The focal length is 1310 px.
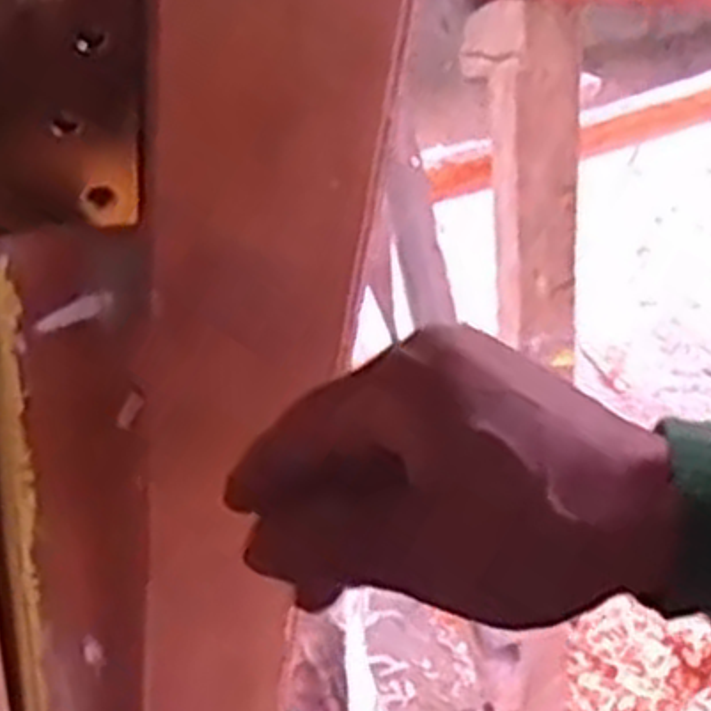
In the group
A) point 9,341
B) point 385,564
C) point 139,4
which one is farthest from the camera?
point 9,341

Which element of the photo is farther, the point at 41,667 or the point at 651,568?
the point at 41,667

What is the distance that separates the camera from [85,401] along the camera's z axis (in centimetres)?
42.8

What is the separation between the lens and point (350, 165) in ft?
1.233

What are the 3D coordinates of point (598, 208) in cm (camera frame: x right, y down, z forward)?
(35.9, -21.8, 198.7)

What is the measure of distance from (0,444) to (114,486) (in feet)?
0.174

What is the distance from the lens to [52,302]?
1.278 ft

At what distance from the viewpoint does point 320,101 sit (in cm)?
35.8

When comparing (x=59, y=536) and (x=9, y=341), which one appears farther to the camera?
(x=59, y=536)

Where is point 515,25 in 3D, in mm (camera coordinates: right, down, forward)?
(84, -175, 709)

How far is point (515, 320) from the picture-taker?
3.041 ft

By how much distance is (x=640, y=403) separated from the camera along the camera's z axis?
1725 millimetres

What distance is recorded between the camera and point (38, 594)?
1.657ft

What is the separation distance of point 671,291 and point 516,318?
99.7cm

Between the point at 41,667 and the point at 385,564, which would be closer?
the point at 385,564

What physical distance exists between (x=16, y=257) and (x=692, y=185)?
1785mm

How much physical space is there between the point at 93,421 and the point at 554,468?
0.565 ft

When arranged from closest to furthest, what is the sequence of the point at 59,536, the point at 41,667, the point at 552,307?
the point at 59,536 < the point at 41,667 < the point at 552,307

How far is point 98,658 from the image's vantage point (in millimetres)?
551

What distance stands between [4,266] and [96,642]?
22.6 centimetres

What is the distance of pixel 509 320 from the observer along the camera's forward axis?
929 mm

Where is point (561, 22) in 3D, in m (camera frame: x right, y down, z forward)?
(0.110, -0.179, 0.720)

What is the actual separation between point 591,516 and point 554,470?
0.015 m
